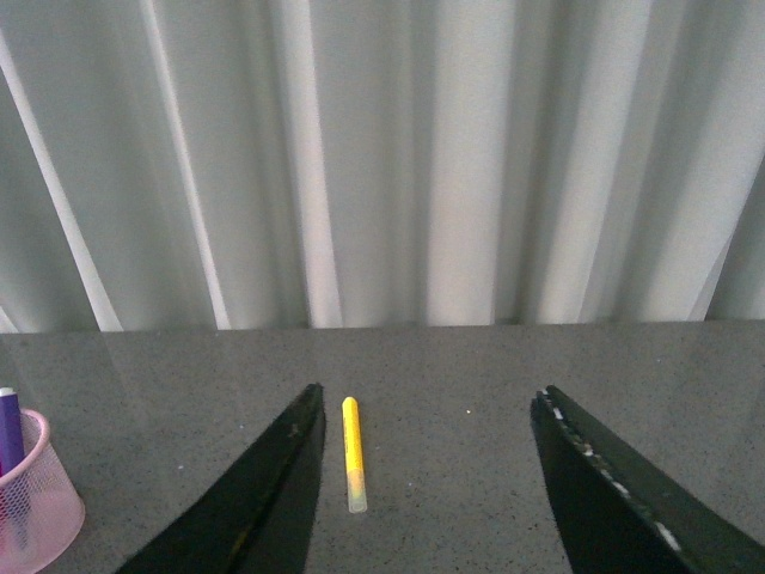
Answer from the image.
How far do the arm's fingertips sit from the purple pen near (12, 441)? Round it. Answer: 16 in
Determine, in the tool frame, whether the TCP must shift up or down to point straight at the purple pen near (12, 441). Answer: down
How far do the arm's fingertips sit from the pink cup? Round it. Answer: 15 in
